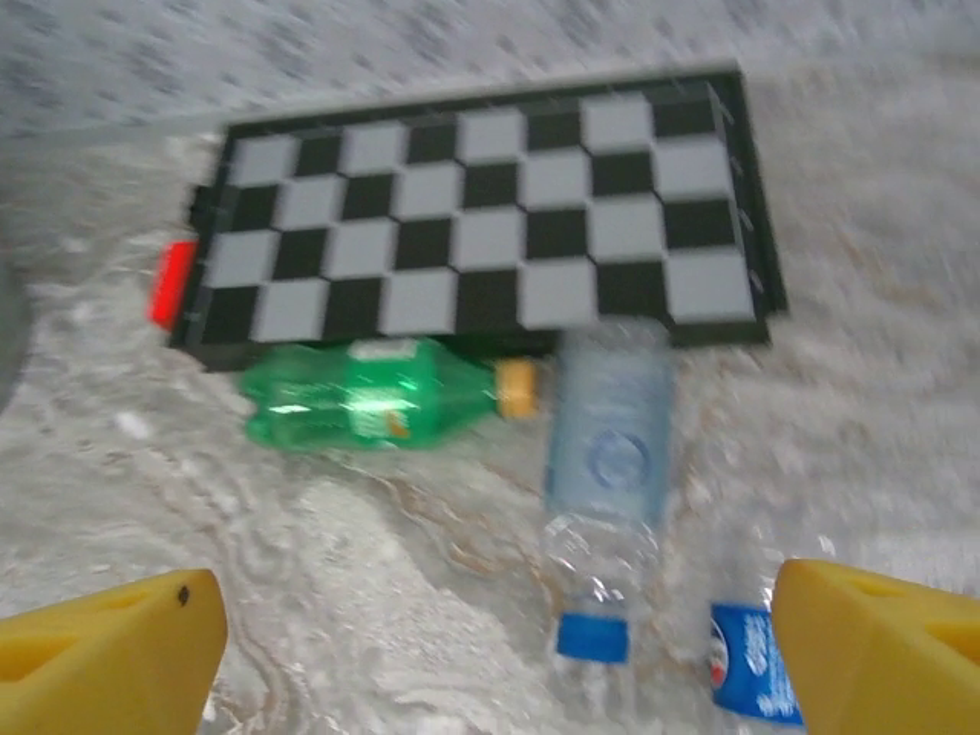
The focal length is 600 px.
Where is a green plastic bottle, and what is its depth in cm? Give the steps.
Position in the image: (372, 394)
Endpoints: (249, 397), (533, 390)
Apparent span = sqrt((533 - 249)**2 + (397 - 390)**2) = 284 px
True span ~ 15.4 cm
Distance = focal length * true span / apparent span = 600 * 15.4 / 284 = 32.5 cm
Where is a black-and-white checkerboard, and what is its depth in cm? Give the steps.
Position in the image: (542, 213)
Endpoints: (212, 216), (749, 211)
Apparent span = sqrt((749 - 212)**2 + (216 - 211)**2) = 537 px
True span ~ 33.7 cm
Distance = focal length * true span / apparent span = 600 * 33.7 / 537 = 37.7 cm
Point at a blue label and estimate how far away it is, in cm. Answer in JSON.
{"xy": [751, 682], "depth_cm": 23.4}
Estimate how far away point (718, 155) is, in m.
0.350
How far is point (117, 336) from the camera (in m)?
0.422
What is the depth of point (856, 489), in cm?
30.3
